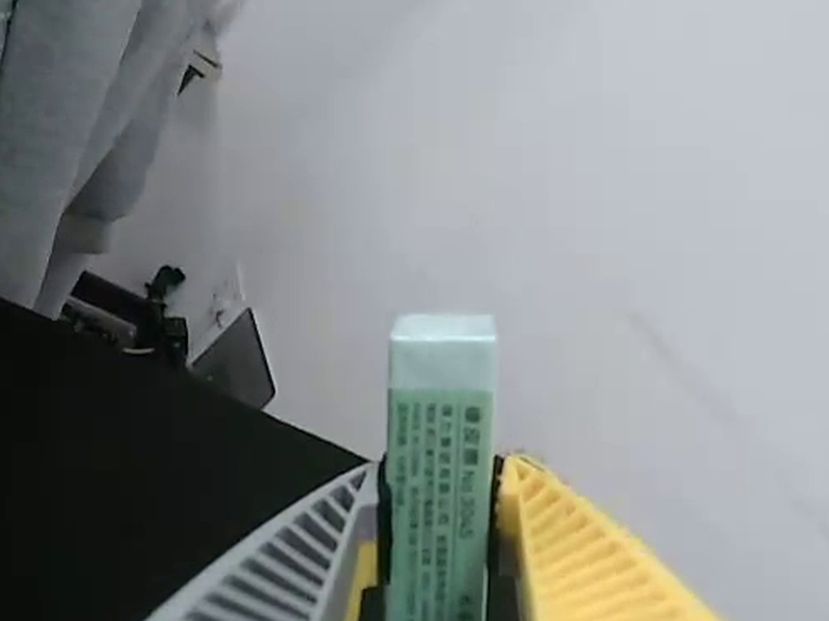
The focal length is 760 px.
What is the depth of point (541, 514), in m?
0.114
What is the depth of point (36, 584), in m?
0.334
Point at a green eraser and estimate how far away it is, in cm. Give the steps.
Location: (438, 500)
Edge pixels: (391, 497), (491, 500)
Span in the image = sqrt((491 - 391)**2 + (500 - 497)**2) = 100 px
Physical span ~ 1.6 cm
Depth = focal length * physical span / span in the image = 760 * 1.6 / 100 = 12.2 cm
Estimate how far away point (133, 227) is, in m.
1.518
